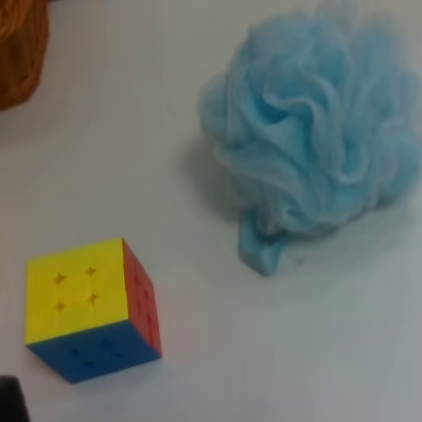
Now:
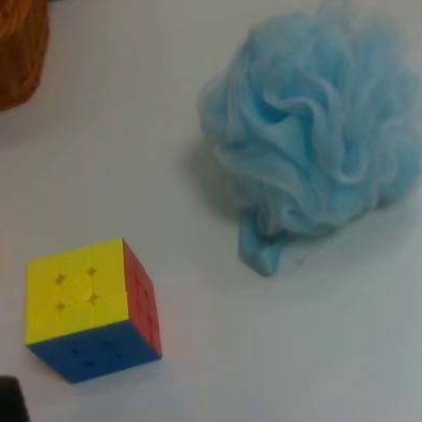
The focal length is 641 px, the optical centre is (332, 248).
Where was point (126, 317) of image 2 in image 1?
moved
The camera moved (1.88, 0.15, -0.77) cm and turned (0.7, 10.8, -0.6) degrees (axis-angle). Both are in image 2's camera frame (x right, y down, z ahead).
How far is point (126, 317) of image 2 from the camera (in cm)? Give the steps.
Match in image 1: it moved, so can't triangulate
Depth ≈ 28.2 cm
